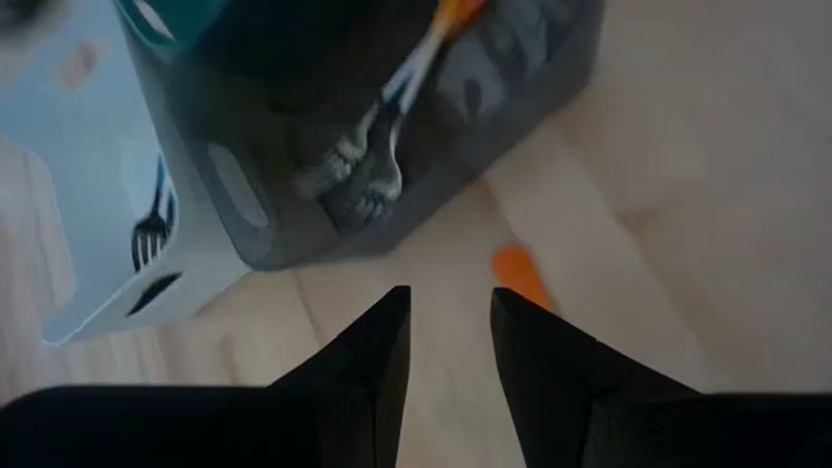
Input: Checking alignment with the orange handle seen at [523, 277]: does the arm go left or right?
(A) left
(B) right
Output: B
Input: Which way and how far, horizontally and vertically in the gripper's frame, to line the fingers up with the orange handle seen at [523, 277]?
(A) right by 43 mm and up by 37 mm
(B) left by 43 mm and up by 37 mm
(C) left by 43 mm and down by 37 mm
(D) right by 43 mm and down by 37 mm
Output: D
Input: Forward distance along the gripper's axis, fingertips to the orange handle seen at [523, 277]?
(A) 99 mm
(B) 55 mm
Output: A
